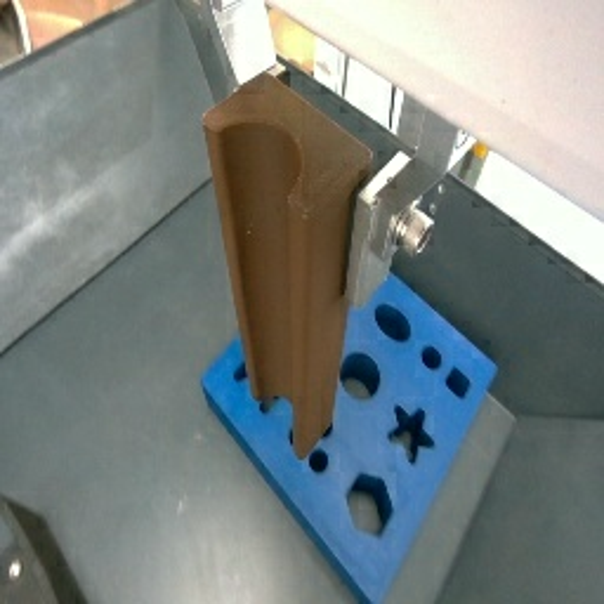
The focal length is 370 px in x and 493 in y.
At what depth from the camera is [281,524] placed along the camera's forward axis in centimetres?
37.5

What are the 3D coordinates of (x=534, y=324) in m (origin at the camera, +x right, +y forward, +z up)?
(0.247, 0.376, -0.017)

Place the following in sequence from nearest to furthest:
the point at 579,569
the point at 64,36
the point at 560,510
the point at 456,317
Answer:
the point at 579,569
the point at 560,510
the point at 456,317
the point at 64,36

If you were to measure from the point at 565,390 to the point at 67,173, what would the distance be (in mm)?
619

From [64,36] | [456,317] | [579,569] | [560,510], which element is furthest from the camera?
[64,36]

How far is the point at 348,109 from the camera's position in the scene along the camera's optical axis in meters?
0.435

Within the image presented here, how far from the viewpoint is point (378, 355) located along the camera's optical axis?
15.95 inches

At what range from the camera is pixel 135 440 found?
40.9 centimetres

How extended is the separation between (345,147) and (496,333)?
0.373 metres

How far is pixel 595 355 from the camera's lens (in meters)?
0.345

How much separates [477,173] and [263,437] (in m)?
0.330

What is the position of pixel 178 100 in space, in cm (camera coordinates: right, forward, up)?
(-17.7, 55.6, 23.0)

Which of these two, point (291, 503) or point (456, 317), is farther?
point (456, 317)

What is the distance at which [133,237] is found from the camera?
1.715ft

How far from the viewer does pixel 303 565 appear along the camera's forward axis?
1.180ft

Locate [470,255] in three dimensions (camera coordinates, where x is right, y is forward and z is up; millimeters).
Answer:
(191, 399, 38)

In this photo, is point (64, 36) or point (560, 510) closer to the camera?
point (560, 510)

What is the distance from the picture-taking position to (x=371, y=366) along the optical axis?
1.341 ft

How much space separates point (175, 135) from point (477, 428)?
51.0 cm

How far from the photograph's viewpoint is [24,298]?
0.456 meters

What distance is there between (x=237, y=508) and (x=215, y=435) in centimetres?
6.5

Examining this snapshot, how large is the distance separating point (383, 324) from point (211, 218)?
28.0 centimetres

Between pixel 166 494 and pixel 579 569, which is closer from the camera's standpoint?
pixel 579 569
